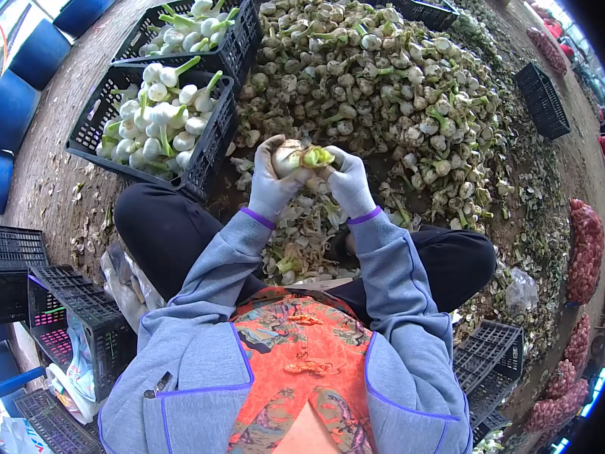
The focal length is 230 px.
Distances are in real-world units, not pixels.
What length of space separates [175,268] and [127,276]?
46.5 cm

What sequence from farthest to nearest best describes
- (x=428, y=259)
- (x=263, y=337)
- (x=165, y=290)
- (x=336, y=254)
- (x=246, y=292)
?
(x=336, y=254) > (x=246, y=292) > (x=428, y=259) > (x=165, y=290) > (x=263, y=337)

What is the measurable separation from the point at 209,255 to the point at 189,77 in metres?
0.500

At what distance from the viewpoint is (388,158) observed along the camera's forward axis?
0.825 meters

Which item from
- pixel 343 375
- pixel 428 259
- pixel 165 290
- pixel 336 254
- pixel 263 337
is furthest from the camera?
pixel 336 254

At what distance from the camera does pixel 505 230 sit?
31.50 inches

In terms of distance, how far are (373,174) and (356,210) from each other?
52.4cm

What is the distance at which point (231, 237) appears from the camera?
34.2 centimetres

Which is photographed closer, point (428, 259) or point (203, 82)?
point (428, 259)

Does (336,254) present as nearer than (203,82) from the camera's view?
No

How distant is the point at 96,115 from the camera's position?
482 mm

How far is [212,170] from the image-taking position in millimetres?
651

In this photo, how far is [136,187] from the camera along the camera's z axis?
313 millimetres

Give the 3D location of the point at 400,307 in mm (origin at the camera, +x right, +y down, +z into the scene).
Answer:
(164, 131, 346)

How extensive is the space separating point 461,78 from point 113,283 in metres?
1.437

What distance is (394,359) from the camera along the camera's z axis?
222mm

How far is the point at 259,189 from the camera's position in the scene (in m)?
0.358

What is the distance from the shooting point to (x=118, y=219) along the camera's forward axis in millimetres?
317

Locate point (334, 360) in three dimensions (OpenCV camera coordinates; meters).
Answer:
(0.039, 0.148, 0.227)

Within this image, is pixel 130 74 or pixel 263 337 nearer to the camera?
pixel 263 337

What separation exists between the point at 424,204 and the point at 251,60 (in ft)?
2.747

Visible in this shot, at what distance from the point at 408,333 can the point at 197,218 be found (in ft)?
1.292

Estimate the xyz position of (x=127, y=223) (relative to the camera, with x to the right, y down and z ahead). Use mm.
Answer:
(-301, -5, 320)
